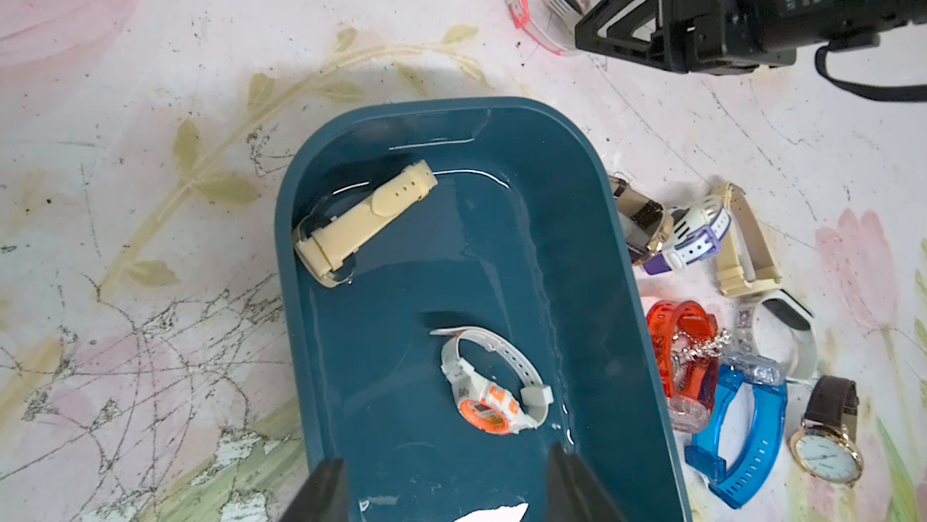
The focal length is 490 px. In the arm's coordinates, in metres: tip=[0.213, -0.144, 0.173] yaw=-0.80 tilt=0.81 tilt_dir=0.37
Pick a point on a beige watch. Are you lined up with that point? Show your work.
Beige watch: pixel (735, 285)
Where the gripper would land, going straight down: (326, 405)
Gap right in the picture ~ 0.272 m
Gap up in the picture ~ 0.063 m
Picture right, in the arm's axes = (cos(yaw), sin(yaw)) = (cos(-0.80), sin(-0.80)) = (0.697, -0.717)
Picture up, in the arm's axes = (-sin(yaw), cos(yaw)) = (0.717, 0.697)
Move = gap right * picture right + gap up * picture up = 0.272 * (0.697, -0.717) + 0.063 * (0.717, 0.697) = (0.235, -0.151) m
Goal = tip + move = (0.213, -0.144) + (0.235, -0.151) = (0.448, -0.295) m
Length of the move = sqrt(0.235**2 + (-0.151)**2) = 0.279 m
Lined up (within 0.02 m)? 0.279 >= 0.02, so no
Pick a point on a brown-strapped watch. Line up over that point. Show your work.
Brown-strapped watch: pixel (822, 442)
Where the gripper would land, going straight down: (326, 405)
Gap right in the picture ~ 0.332 m
Gap up in the picture ~ -0.034 m
Picture right, in the arm's axes = (cos(yaw), sin(yaw)) = (cos(-0.80), sin(-0.80)) = (0.697, -0.717)
Picture up, in the arm's axes = (-sin(yaw), cos(yaw)) = (0.717, 0.697)
Move = gap right * picture right + gap up * picture up = 0.332 * (0.697, -0.717) + (-0.034) * (0.717, 0.697) = (0.207, -0.262) m
Goal = tip + move = (0.213, -0.144) + (0.207, -0.262) = (0.420, -0.406) m
Length of the move = sqrt(0.207**2 + (-0.262)**2) = 0.334 m
Lined up before the move (within 0.02 m)? 0.334 >= 0.02, so no
